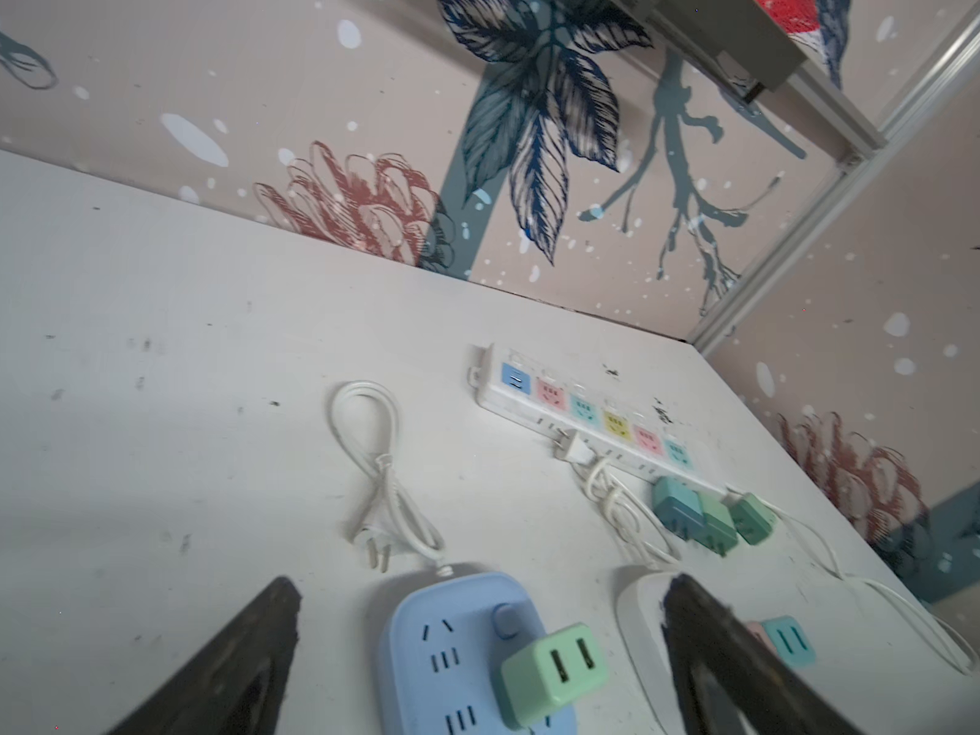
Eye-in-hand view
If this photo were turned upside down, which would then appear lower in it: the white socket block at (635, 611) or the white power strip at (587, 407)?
the white power strip
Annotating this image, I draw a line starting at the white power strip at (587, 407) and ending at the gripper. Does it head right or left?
left
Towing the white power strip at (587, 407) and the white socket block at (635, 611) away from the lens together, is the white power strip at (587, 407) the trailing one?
no
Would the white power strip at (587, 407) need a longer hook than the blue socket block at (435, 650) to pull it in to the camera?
yes
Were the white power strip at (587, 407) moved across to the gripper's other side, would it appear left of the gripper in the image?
yes
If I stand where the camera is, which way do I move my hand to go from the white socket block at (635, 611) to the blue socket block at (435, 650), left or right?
left
